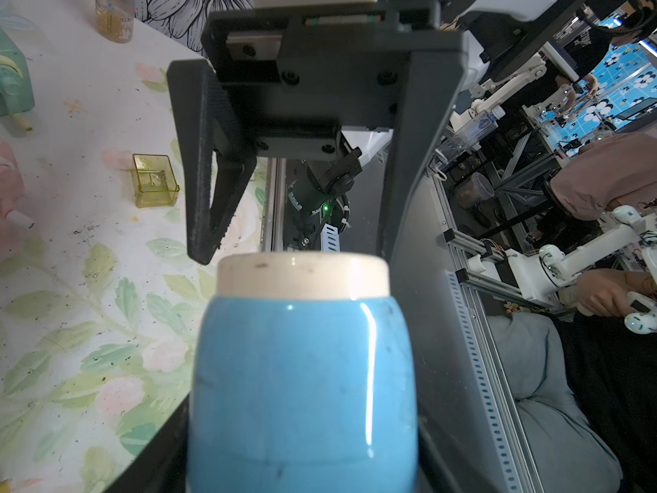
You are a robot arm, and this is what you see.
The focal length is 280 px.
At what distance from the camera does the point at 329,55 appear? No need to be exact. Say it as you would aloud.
four inches

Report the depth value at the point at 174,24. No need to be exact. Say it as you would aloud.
twenty-one inches

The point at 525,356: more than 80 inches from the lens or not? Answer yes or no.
no

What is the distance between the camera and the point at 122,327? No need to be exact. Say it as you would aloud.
eleven inches

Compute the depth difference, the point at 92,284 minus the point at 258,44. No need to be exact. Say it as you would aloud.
six inches

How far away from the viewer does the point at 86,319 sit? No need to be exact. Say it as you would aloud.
ten inches

